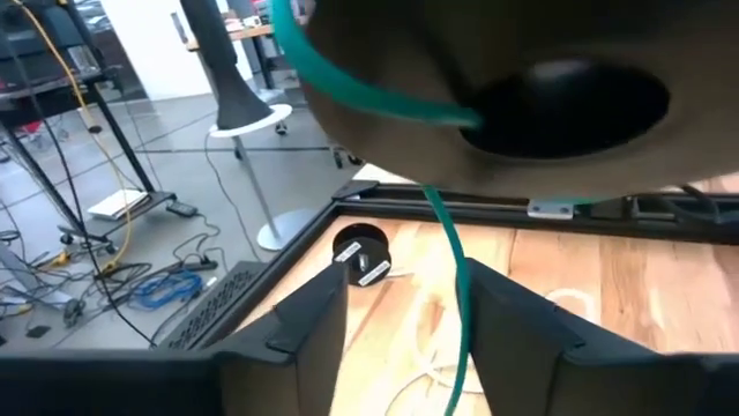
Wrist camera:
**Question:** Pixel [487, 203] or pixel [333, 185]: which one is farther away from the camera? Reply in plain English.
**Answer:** Of pixel [487, 203] and pixel [333, 185], the more distant from the viewpoint is pixel [333, 185].

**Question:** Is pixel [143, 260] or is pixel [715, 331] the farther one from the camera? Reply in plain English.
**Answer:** Given pixel [143, 260] and pixel [715, 331], the farther one from the lens is pixel [143, 260].

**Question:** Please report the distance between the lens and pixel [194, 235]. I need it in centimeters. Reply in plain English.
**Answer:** In this image, the depth of pixel [194, 235] is roughly 224 centimeters.

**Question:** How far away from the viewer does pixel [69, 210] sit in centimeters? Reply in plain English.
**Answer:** Along the camera's viewing axis, pixel [69, 210] is 228 centimeters out.

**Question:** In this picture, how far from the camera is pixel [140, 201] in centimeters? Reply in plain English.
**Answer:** Looking through the camera, pixel [140, 201] is about 242 centimeters away.

